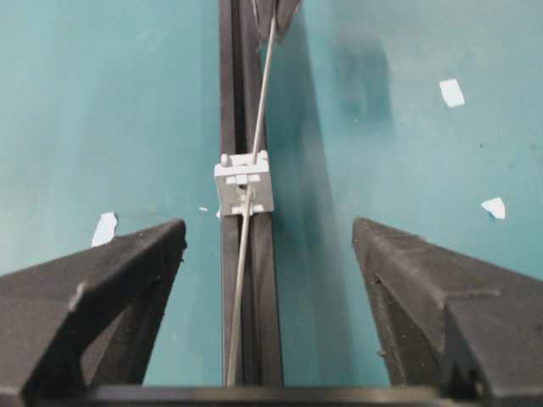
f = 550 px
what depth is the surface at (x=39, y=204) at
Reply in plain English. The z-distance from the camera to the surface at (x=39, y=204) is 27 centimetres.
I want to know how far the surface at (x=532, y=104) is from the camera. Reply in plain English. Measured from the camera, the surface at (x=532, y=104) is 28 centimetres away.
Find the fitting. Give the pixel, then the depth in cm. (x=246, y=184), 20 centimetres
